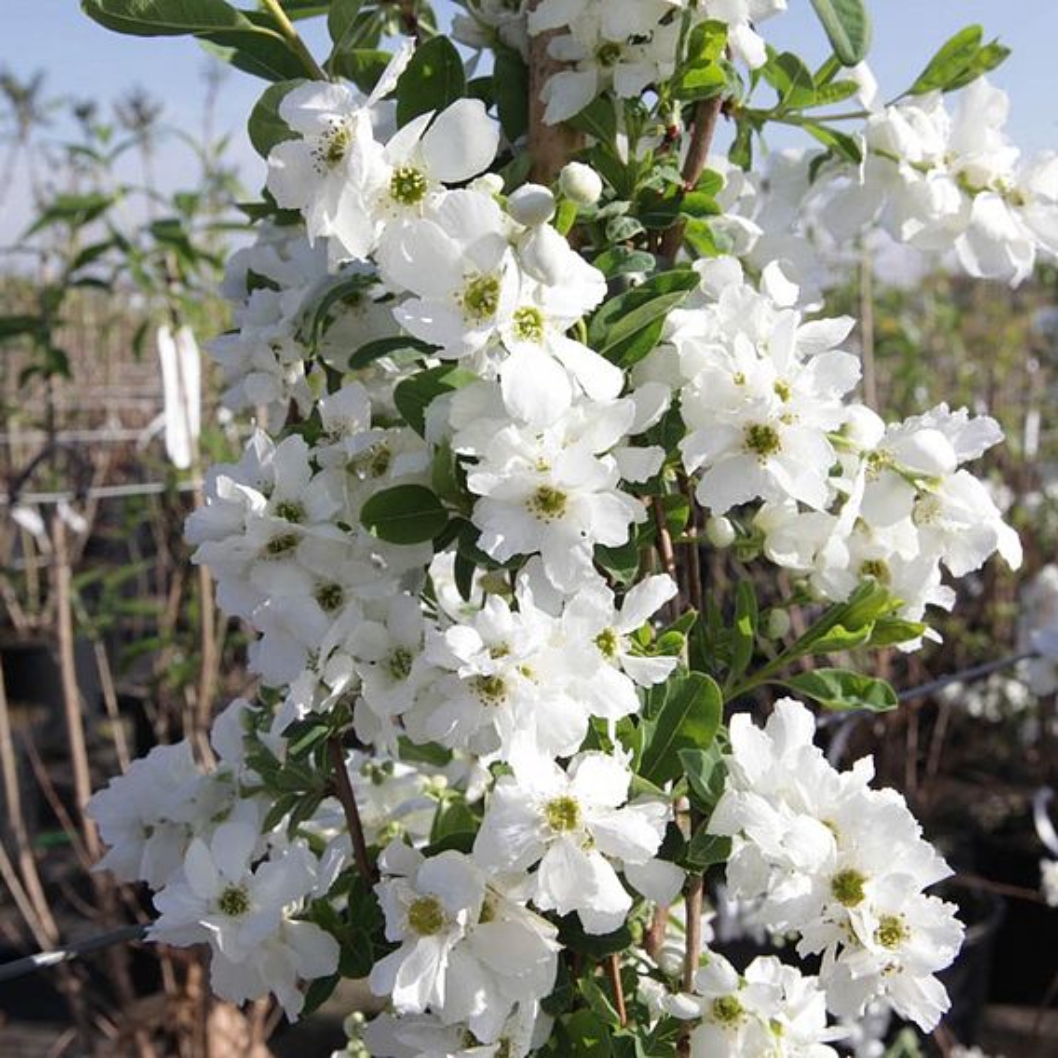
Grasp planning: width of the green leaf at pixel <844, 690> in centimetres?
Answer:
around 1.0 cm
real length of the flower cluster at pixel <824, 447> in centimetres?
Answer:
around 9.1 cm
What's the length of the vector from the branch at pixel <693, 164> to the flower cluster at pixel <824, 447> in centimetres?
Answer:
around 9.2 cm
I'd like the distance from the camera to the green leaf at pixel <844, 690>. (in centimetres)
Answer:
around 52.6 cm
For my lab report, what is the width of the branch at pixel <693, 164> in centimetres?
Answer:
around 0.5 cm
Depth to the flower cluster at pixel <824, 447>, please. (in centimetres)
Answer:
around 46.2 cm
